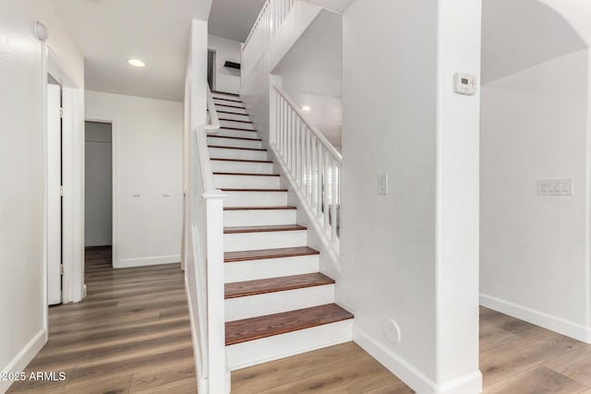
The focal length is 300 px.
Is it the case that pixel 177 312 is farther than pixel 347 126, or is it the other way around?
pixel 177 312

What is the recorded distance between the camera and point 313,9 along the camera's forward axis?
8.18ft

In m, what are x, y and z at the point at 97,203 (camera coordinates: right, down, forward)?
(-4.06, 0.13, 6.06)

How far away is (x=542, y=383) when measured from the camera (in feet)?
5.20

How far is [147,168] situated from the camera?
171 inches

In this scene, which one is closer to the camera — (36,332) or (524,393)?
(524,393)

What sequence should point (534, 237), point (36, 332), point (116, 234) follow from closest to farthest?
point (36, 332)
point (534, 237)
point (116, 234)

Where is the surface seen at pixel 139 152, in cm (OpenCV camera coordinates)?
(-227, -65, 430)

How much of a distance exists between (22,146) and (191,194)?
44.3 inches

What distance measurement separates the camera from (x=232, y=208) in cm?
269

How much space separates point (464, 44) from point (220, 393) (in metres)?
2.08

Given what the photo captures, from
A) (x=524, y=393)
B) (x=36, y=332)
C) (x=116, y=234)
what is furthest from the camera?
(x=116, y=234)

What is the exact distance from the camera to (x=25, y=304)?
181 cm

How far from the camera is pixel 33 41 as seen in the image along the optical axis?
1.93 metres

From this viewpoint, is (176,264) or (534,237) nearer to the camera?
(534,237)

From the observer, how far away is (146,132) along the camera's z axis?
4.33 metres

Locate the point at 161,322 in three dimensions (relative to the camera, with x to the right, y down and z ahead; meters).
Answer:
(-1.09, 1.02, 2.39)

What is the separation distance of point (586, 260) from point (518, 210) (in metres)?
0.55

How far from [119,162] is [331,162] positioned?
3.31 m

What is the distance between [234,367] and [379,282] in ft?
3.20

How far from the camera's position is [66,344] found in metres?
2.05

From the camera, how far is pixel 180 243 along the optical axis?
4.48 m

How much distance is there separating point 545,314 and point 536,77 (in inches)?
72.2
